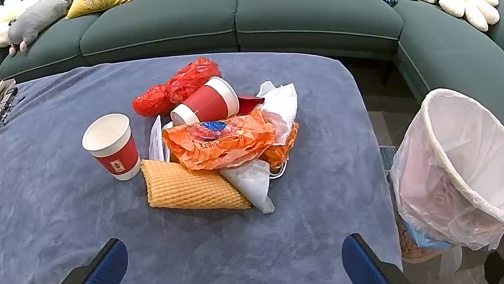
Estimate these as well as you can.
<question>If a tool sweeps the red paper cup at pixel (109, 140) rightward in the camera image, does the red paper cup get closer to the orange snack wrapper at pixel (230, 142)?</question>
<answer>yes</answer>
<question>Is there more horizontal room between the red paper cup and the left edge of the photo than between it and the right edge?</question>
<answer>no</answer>
